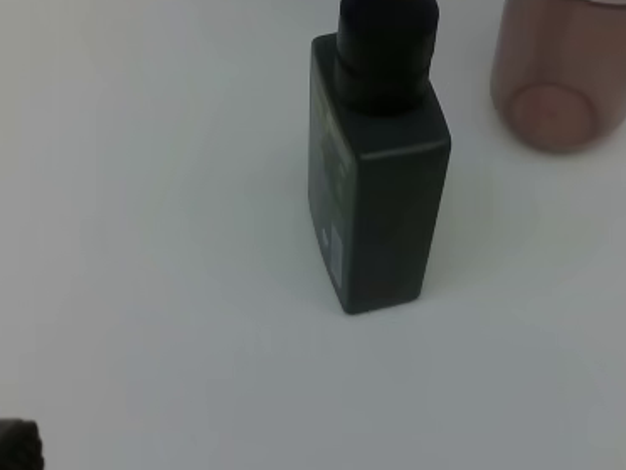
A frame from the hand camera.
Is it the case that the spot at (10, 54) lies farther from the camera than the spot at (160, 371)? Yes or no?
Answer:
yes
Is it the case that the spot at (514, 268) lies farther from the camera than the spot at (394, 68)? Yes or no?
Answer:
yes
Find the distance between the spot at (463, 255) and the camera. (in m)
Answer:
0.431
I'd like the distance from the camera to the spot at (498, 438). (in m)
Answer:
0.384
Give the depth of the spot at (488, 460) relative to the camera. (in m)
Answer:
0.379
